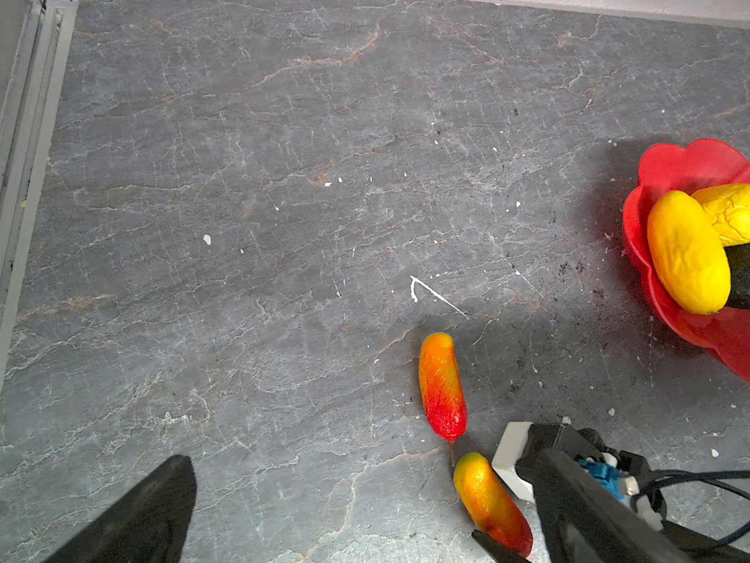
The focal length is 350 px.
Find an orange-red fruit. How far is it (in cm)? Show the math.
Position in the image: (445, 408)
Edges: (421, 392), (460, 384)
Size in pixels = √((460 - 421)² + (392 - 384)²) = 40 px
Real size ≈ 3.4 cm
Distance = focal length · real size / size in pixels = 350 · 3.4 / 40 = 29.8 cm
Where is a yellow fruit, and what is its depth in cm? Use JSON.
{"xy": [687, 250], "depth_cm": 35.8}
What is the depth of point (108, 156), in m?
0.35
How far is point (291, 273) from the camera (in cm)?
34.0
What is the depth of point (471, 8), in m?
0.48
